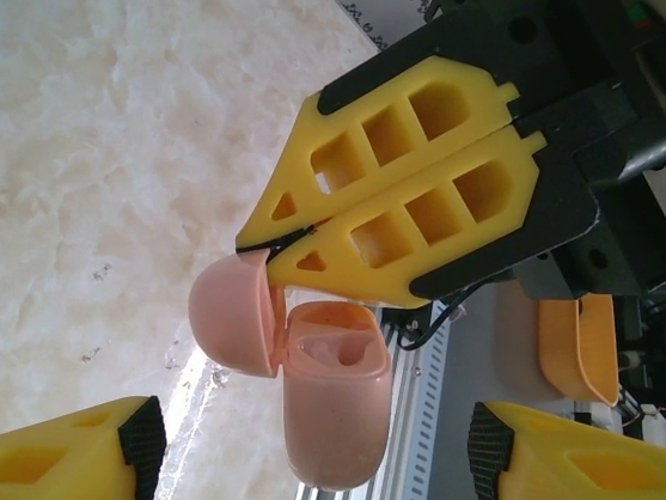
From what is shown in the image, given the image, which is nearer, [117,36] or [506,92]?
[506,92]

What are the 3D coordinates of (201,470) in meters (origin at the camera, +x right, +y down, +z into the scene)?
(-0.091, 0.152, 0.319)

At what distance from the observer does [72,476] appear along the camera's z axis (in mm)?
63

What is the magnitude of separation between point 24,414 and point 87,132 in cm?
18.4

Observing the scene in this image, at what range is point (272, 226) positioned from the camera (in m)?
0.10

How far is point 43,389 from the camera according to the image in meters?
0.26

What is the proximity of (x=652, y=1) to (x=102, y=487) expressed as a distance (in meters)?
0.14

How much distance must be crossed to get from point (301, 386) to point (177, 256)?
28.2 centimetres

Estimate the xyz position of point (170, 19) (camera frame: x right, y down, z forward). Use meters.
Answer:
(-0.136, -0.193, 0.387)

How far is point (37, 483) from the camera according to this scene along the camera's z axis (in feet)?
0.20

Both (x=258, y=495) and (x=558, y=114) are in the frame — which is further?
(x=258, y=495)

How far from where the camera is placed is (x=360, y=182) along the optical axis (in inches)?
3.92

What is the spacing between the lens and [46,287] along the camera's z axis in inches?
10.88

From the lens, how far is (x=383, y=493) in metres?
0.43

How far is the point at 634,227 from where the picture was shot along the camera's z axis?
119 mm

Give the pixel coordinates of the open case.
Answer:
(328, 409)

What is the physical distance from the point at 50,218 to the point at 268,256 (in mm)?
247

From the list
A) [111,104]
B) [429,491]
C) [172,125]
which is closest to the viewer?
[111,104]
